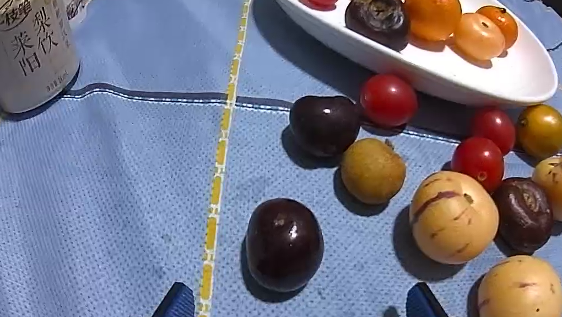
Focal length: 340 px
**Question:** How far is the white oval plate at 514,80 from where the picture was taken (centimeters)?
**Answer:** about 22.6 cm

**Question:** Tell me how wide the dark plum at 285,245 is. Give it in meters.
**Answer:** about 0.027 m

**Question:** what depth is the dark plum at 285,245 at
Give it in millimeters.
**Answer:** about 110 mm

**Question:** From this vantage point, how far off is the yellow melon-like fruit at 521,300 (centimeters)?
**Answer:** about 10.7 cm

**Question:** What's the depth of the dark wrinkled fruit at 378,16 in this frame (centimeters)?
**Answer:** about 18.7 cm

